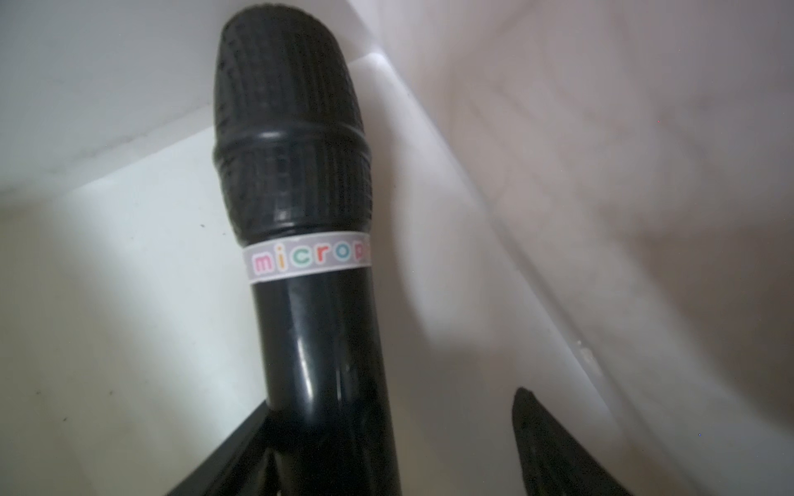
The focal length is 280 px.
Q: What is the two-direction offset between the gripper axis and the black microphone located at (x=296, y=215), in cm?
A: Left 2.9 centimeters, up 6.1 centimeters.
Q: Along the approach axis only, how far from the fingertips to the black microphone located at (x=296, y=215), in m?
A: Approx. 0.008 meters.
